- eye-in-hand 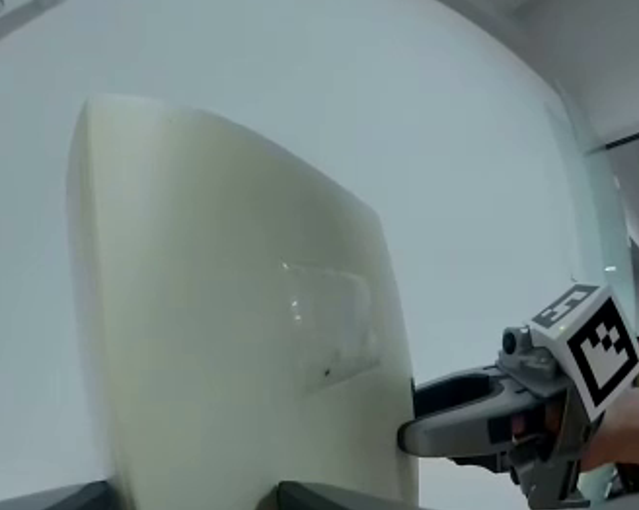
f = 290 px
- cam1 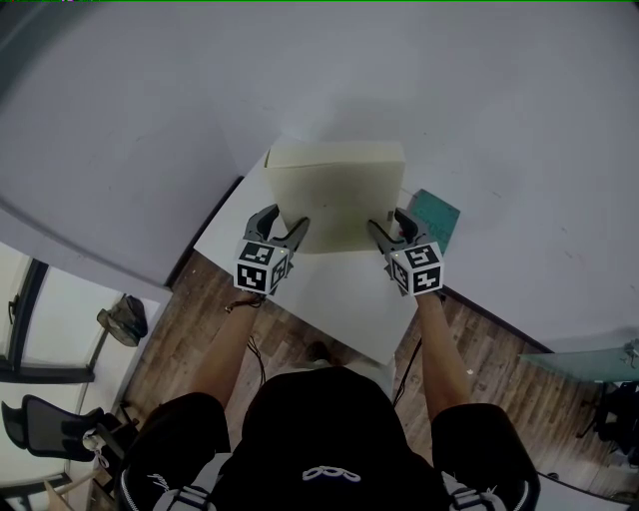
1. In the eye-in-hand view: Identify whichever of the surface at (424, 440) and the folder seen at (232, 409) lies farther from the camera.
surface at (424, 440)
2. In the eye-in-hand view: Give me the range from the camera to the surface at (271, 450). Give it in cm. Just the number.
8.8
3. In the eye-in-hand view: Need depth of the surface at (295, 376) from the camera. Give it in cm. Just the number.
10.8
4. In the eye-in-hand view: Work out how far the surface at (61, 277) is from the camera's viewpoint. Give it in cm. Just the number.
37.8
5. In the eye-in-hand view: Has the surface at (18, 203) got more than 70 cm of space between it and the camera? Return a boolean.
False
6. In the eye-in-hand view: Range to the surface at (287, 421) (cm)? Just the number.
9.7
